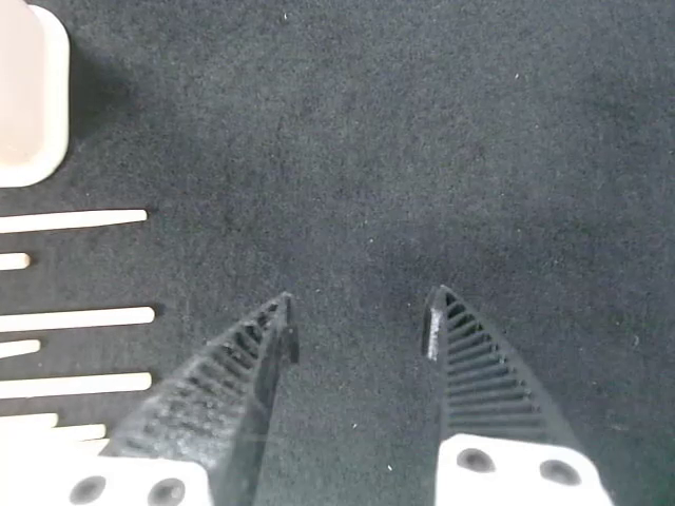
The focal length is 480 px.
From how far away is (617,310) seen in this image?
0.172 m

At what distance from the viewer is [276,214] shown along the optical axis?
179 millimetres

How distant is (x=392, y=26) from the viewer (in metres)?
0.186

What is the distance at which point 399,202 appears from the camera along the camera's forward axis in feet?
0.584

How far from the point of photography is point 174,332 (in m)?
0.174

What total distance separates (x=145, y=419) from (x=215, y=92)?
135 millimetres

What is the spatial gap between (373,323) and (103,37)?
152 mm

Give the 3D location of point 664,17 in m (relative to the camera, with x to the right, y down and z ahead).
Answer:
(0.129, -0.089, 0.184)

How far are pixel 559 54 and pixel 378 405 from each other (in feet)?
0.485

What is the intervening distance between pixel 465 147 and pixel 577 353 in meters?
0.084

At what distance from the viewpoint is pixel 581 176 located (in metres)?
0.177

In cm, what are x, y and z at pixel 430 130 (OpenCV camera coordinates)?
(3.7, -4.4, 18.1)

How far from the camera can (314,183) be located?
0.180 m

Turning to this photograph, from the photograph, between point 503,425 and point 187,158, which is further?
point 187,158

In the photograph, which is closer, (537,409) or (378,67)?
(537,409)

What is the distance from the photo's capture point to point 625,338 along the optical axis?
17.0cm

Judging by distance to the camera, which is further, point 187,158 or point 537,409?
point 187,158
